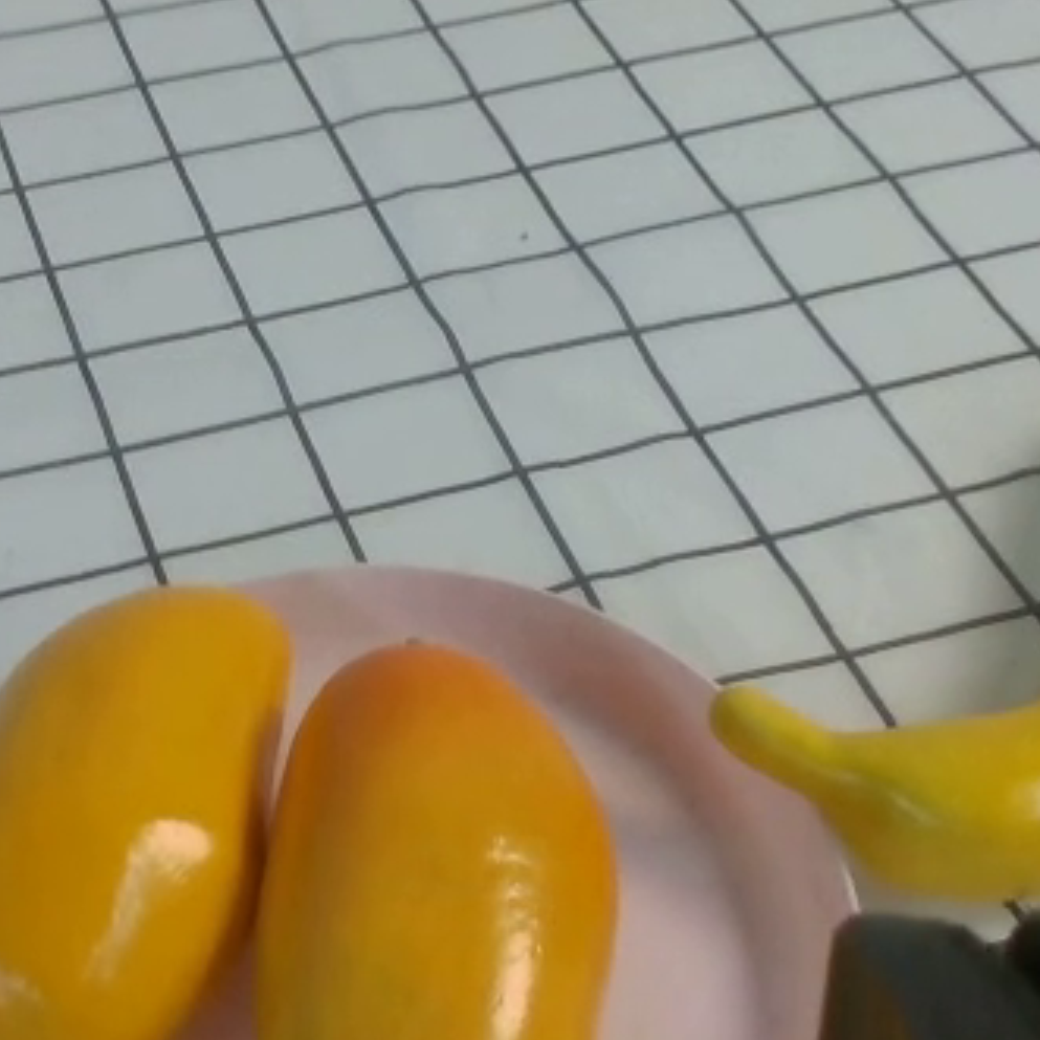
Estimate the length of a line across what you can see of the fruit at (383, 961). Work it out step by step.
Actual size ≈ 6.0 cm
Opposite edges: (257, 946), (600, 987)
Size in the image = sqrt((600 - 257)^2 + (987 - 946)^2) = 345 px
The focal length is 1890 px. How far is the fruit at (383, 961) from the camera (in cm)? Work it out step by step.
Distance = focal length * actual size / size in the image = 1890 * 6.0 / 345 = 32.9 cm
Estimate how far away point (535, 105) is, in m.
0.570
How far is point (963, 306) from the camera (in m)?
0.502
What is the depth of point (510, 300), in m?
0.514
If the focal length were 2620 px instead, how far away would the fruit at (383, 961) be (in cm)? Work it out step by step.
Distance = focal length * actual size / size in the image = 2620 * 6.0 / 345 = 45.6 cm
